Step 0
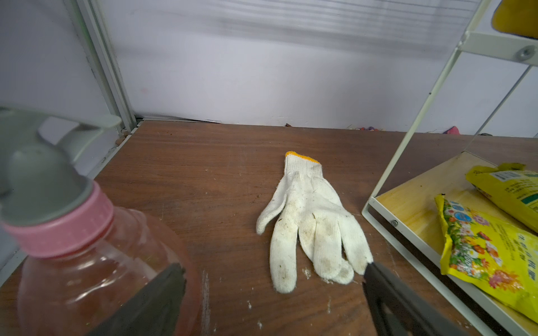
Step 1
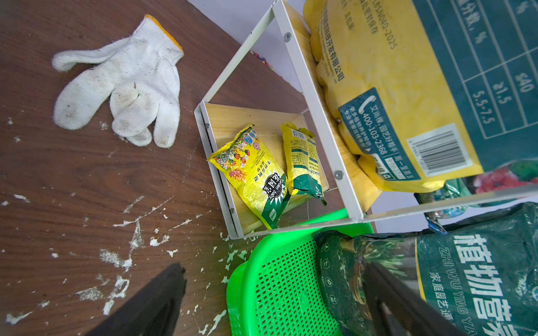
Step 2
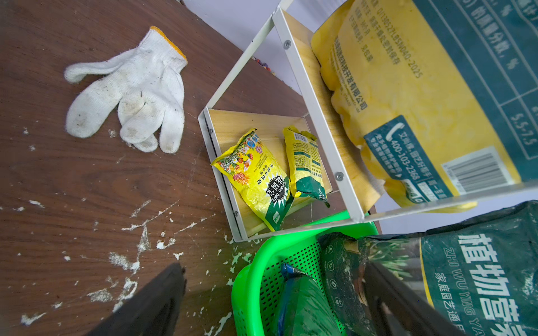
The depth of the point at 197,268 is 0.246 m.
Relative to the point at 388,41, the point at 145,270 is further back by 0.077 m.
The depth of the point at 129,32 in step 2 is 0.291 m.
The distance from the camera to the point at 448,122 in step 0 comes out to 0.551 m.
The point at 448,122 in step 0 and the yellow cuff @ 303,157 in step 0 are 0.526 m apart.
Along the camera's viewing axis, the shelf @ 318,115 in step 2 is 0.167 m out.
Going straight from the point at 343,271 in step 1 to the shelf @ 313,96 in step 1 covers 0.306 m.
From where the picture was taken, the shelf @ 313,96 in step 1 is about 0.165 m away.
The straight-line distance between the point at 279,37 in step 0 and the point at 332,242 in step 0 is 0.367 m.
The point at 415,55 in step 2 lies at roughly 0.123 m from the camera.
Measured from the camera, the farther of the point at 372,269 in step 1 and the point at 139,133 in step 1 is the point at 139,133 in step 1.
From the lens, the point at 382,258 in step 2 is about 0.314 m away.
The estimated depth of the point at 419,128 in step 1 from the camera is 0.126 m.
